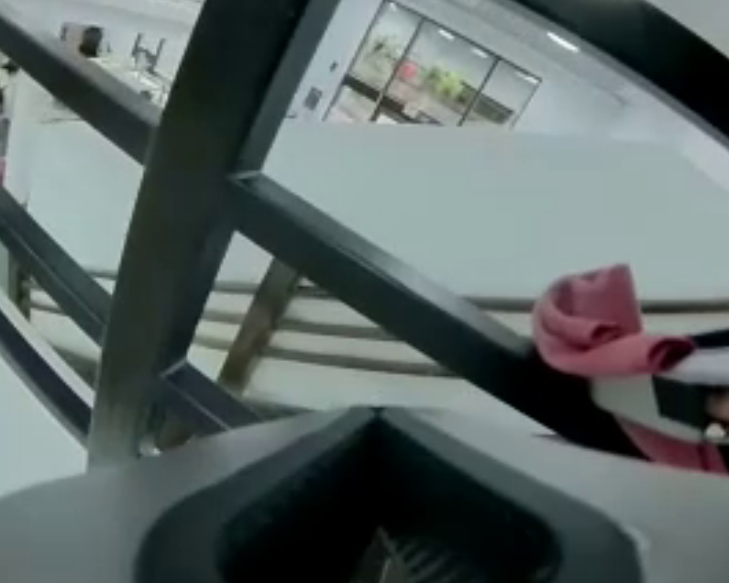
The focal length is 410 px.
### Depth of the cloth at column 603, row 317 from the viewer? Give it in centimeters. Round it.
It's about 19 cm away.

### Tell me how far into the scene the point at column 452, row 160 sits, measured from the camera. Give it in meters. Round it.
Roughly 1.48 m.

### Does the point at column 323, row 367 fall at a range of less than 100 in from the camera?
Yes

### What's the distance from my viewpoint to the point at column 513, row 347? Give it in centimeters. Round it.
Around 20 cm.

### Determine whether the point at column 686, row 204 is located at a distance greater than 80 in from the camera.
No

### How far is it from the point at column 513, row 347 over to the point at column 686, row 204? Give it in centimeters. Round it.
That's roughly 158 cm.

